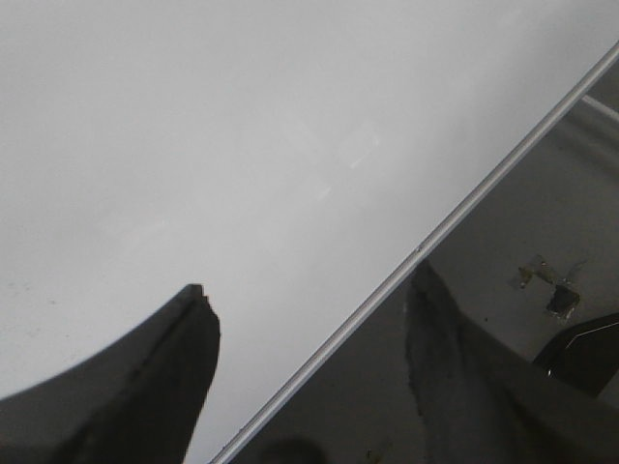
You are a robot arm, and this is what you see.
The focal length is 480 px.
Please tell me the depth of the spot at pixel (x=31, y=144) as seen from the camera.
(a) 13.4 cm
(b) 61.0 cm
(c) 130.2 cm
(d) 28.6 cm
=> d
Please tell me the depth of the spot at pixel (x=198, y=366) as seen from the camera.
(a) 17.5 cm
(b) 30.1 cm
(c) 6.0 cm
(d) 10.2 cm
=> d
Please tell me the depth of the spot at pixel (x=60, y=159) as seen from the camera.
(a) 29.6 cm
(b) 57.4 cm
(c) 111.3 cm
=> a
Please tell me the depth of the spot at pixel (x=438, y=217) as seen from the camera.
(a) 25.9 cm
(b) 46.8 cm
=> b
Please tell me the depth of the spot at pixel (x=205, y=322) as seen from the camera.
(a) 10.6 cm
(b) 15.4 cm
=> a
